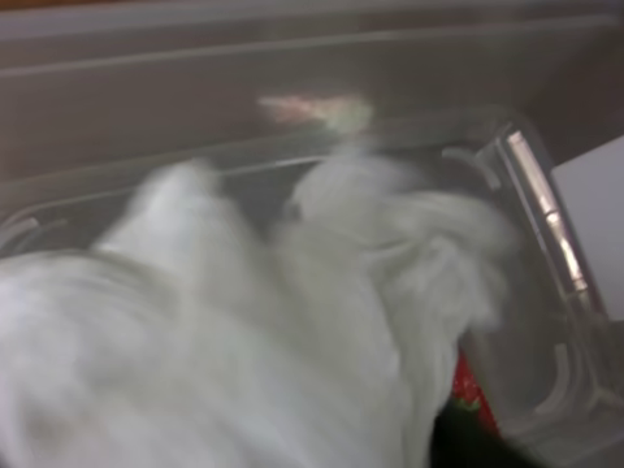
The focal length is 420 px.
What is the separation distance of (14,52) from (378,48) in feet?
0.413

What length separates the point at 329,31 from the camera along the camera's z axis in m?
0.152

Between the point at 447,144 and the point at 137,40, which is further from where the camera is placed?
the point at 447,144

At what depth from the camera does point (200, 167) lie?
0.205 metres

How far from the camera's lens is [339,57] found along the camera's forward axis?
6.51 inches

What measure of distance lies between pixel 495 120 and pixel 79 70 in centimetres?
21.1

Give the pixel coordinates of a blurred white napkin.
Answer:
[225,326]

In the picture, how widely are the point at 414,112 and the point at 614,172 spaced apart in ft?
0.308

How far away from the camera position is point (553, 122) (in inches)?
8.79

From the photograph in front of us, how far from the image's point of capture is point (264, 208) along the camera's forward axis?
0.702 feet

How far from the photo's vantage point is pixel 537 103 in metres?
0.225

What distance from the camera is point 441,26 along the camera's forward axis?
0.549 feet

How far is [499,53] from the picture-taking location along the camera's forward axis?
0.191 m

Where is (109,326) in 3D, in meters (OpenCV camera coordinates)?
(-0.065, 0.030, 0.130)

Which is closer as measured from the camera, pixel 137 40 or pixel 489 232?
pixel 137 40

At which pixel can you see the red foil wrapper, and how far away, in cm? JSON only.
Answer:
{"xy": [469, 391], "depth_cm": 21.4}

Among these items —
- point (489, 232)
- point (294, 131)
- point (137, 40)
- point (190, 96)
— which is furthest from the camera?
point (489, 232)

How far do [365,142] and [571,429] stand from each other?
0.177 meters

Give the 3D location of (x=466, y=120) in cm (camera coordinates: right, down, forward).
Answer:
(8.5, -6.3, 24.1)
